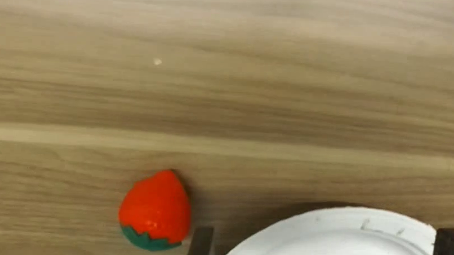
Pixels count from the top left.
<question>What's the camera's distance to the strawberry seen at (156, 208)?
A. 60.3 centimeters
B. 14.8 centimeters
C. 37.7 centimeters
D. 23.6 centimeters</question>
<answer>D</answer>
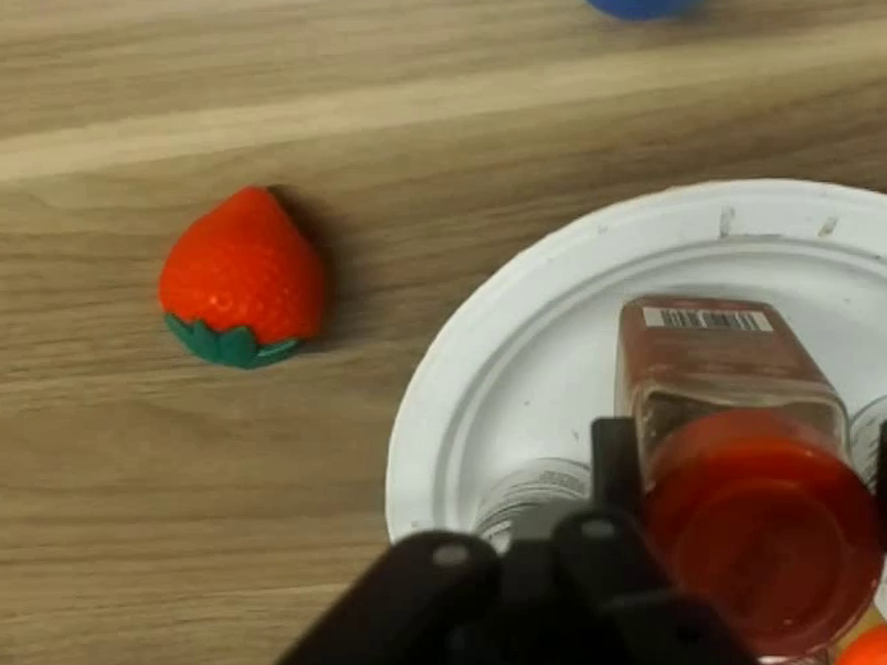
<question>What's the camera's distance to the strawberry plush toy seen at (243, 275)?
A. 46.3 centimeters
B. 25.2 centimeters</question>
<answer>B</answer>
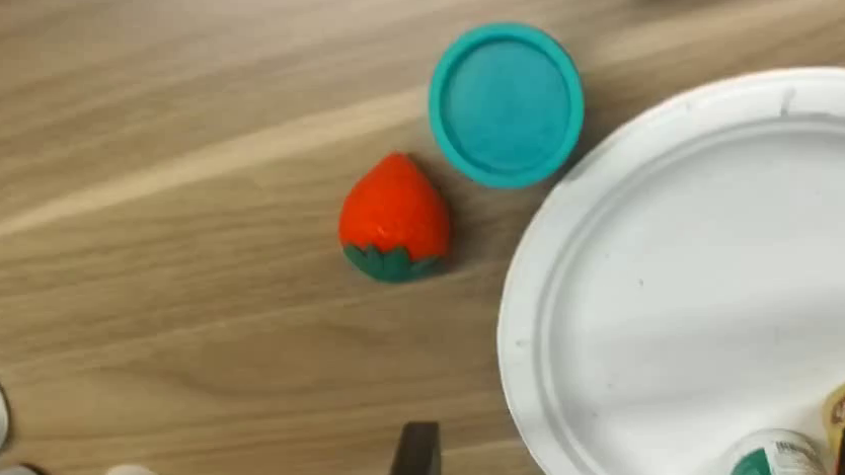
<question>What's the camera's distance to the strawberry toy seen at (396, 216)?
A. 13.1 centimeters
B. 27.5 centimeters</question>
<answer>B</answer>
